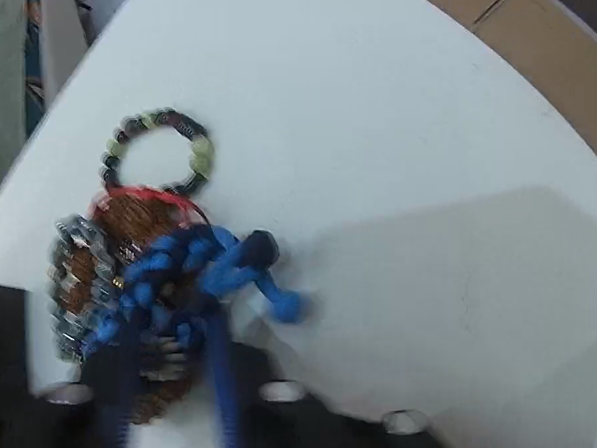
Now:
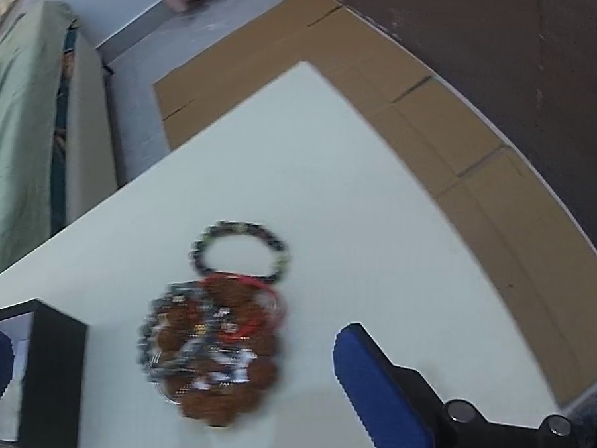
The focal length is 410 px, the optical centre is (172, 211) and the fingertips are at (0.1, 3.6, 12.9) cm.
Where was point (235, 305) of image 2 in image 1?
[136, 234]
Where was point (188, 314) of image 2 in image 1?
[91, 259]
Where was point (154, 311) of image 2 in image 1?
[54, 263]
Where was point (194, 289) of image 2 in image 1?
[82, 224]
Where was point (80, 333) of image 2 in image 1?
[17, 301]
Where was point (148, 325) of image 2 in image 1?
[52, 282]
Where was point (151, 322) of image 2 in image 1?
[54, 277]
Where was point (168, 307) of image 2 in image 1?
[66, 254]
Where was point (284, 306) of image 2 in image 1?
[208, 220]
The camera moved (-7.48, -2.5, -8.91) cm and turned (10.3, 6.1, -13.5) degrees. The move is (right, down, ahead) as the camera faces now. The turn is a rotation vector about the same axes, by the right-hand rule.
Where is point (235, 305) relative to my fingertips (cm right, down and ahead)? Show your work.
In image 1: (136, 234)
Lens distortion: small
Corrected for the turn = (136, 234) rotated by (-10.3, -6.1, 13.5) degrees = (77, 295)
Shift in x = 77 - 235 = -158 px
Pixels from centre = 77 - 172 = -95 px
Depth = (focal length · move right - pixels from centre · move ahead) / shift = (410 · (-7.48) - (-95) · (-8.91)) / (-158) = (-3066.8 - 846.45) / (-158) = -3913.25 / (-158) = 24.8 cm
Right of the camera ≈ 4.0 cm
Down from the camera ≈ 5.8 cm
Offset = (right, down, depth) - fingertips = (4.0, 5.8, 24.8) - (0.1, 3.6, 12.9) = (3.9, 2.2, 11.9) cm
Between the fingers? no
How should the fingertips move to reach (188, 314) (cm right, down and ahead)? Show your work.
In image 1: (91, 259)
Lens distortion: small
Corrected for the turn = (91, 259) rotated by (-10.3, -6.1, 13.5) degrees = (22, 311)
Shift in x = 22 - 188 = -166 px
Pixels from centre = 22 - 172 = -150 px
Depth = (focal length · move right - pixels from centre · move ahead) / shift = (410 · (-7.48) - (-150) · (-8.91)) / (-166) = (-3066.8 - 1336.5) / (-166) = -4403.3 / (-166) = 26.5 cm
Right of the camera ≈ 1.1 cm
Down from the camera ≈ 6.9 cm
Offset = (right, down, depth) - fingertips = (1.1, 6.9, 26.5) - (0.1, 3.6, 12.9) = (1.0, 3.3, 13.6) cm
Between the fingers? no
